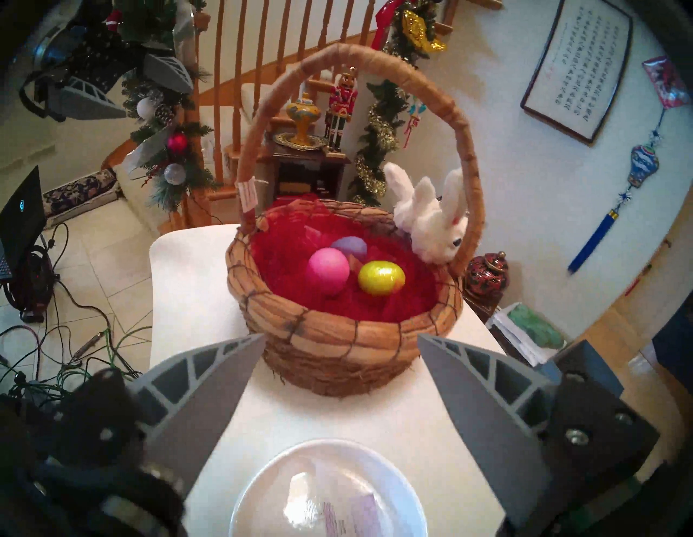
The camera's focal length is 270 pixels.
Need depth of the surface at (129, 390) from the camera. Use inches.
2.4
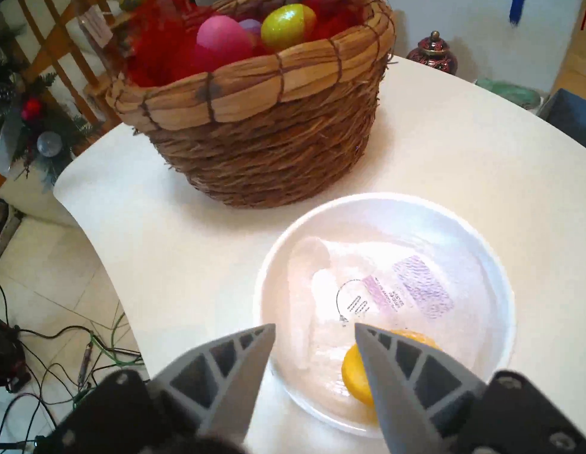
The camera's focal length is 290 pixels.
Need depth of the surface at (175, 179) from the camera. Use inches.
12.7
